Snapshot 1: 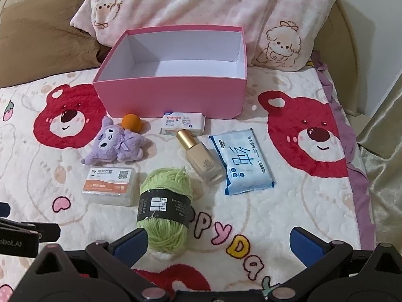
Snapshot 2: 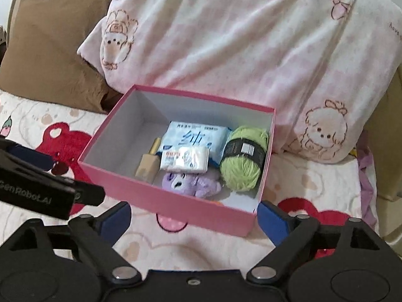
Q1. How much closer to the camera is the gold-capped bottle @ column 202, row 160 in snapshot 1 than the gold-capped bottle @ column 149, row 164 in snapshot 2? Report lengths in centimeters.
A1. 5.8 centimeters

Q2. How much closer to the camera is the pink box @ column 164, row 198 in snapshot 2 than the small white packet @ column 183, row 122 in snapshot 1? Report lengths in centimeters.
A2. 7.8 centimeters

